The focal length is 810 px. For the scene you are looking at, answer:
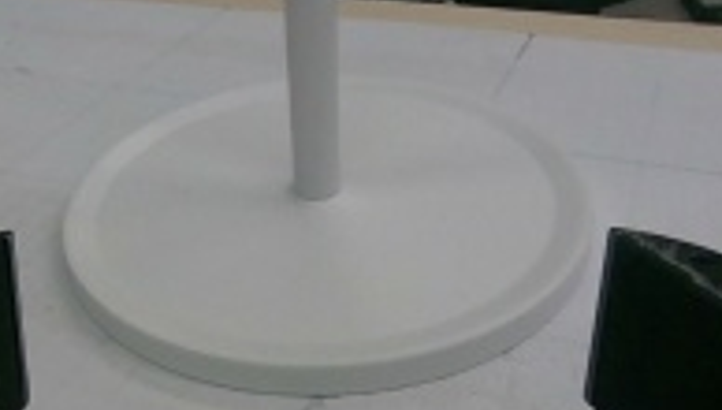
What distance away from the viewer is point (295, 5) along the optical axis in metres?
0.286

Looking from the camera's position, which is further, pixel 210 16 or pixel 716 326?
pixel 210 16

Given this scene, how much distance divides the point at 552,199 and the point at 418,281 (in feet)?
0.241

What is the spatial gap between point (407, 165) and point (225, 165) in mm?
78

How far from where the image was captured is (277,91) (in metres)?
0.409

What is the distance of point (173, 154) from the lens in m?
0.358

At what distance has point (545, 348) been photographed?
0.887 feet

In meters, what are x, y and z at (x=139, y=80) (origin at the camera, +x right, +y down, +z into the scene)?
(-0.128, -0.072, 0.458)

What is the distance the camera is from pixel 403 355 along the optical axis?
25.2 centimetres

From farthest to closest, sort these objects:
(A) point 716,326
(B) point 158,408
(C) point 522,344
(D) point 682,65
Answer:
(D) point 682,65 → (C) point 522,344 → (B) point 158,408 → (A) point 716,326

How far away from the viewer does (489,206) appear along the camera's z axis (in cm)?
32.0

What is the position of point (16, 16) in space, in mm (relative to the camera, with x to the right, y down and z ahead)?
(-248, -137, 558)

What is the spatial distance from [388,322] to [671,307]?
0.571ft

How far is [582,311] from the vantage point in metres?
0.285

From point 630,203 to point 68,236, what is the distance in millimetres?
222

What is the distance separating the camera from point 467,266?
28.9cm

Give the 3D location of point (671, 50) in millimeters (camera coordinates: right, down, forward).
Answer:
(161, -81, 468)

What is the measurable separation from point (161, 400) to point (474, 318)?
0.338ft

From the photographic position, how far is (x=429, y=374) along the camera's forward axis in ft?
0.838

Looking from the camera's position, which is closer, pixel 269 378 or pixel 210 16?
pixel 269 378

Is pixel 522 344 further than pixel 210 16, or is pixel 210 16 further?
pixel 210 16

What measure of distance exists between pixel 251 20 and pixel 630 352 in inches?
18.26

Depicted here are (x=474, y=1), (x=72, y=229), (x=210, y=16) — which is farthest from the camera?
(x=474, y=1)
